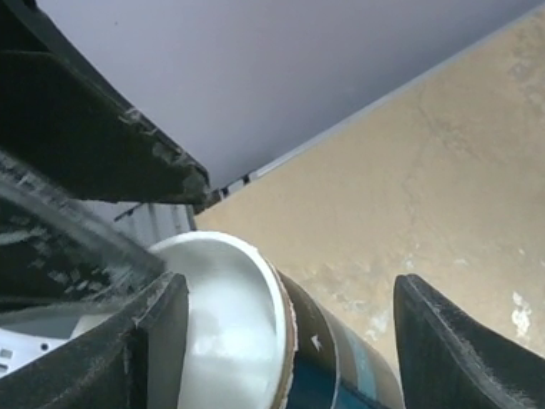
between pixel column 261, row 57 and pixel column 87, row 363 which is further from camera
pixel column 261, row 57
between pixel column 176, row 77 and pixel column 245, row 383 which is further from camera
pixel column 176, row 77
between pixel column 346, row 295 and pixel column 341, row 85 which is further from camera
pixel column 341, row 85
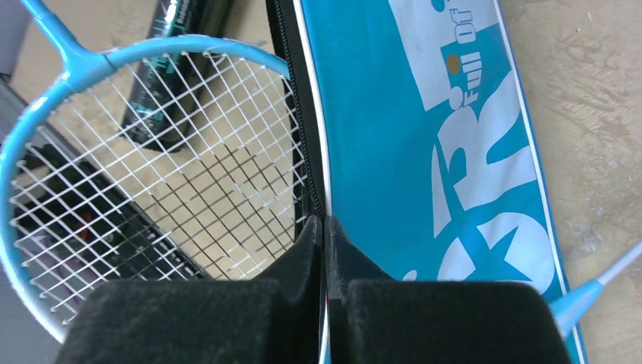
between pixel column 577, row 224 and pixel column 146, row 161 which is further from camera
pixel column 146, row 161
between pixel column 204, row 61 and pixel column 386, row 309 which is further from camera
pixel column 204, row 61
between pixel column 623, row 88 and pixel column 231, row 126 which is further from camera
pixel column 231, row 126
